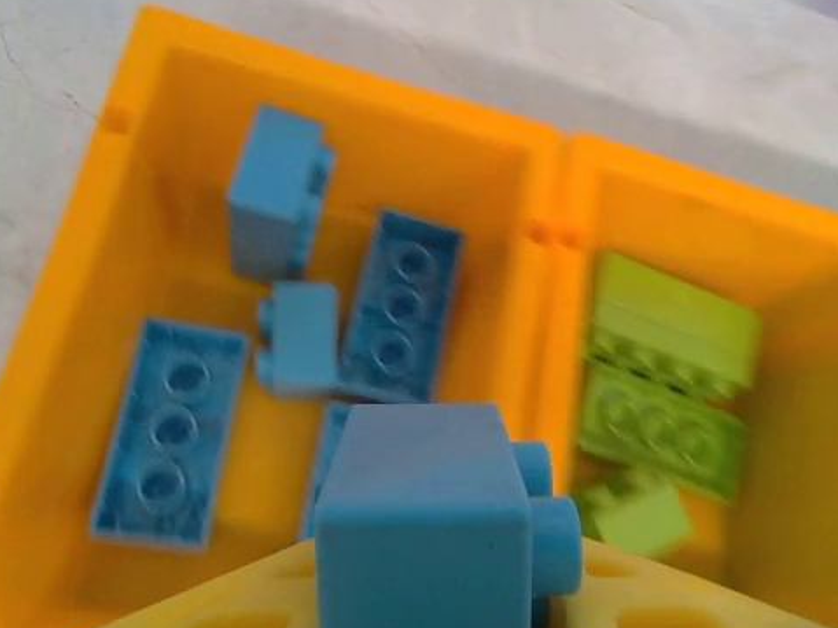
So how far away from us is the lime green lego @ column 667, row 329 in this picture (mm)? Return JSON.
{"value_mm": 242}
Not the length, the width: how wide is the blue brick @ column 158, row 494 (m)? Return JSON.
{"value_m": 0.03}
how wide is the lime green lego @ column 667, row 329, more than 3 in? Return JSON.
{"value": false}
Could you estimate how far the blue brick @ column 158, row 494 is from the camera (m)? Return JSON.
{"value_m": 0.20}
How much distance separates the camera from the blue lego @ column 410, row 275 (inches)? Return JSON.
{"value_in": 9}
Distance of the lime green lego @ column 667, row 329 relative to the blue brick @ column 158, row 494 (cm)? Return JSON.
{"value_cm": 17}
